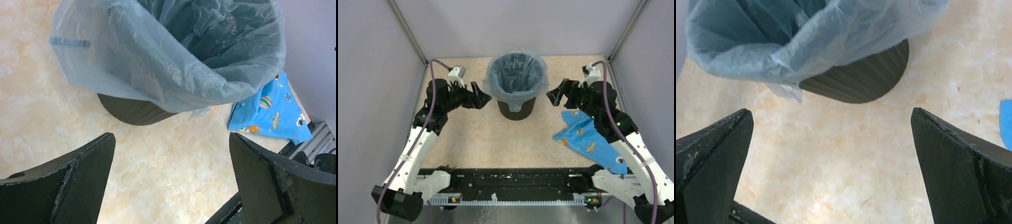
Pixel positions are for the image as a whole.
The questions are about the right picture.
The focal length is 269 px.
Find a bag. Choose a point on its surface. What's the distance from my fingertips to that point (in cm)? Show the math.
Where the fingertips would meet: at (831, 115), depth ≈ 14.9 cm
Bag: at (812, 2), depth ≈ 44.2 cm
Ahead = object depth - fingertip depth = 44.2 - 14.9 = 29.3 cm
Right of the fingertips ≈ -4.1 cm
Down from the fingertips ≈ -14.5 cm
Distance = √(ahead² + right² + down²) = √(29.3² + (-4.1)² + (-14.5)²) = 32.9 cm
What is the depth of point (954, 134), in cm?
10.3
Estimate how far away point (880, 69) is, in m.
0.386
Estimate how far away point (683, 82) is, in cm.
74.1
